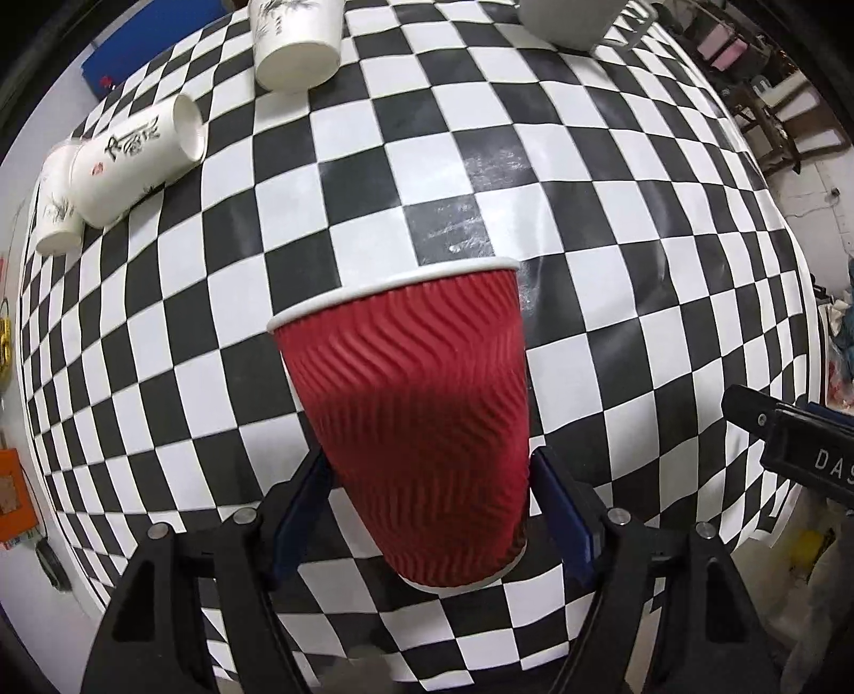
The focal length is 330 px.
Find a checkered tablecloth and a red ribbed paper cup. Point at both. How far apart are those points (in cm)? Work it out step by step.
Checkered tablecloth: pixel (614, 256), depth ≈ 13.1 cm
Red ribbed paper cup: pixel (410, 406), depth ≈ 7.4 cm
Gap across the image ≈ 10.9 cm
Depth gap = 13.1 − 7.4 = 5.7 cm
Distance = √(gap across the image² + depth gap²) = √(10.9² + 5.7²) = 12.3 cm
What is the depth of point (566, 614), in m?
0.13
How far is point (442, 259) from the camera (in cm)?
13.0
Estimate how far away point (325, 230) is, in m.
0.13
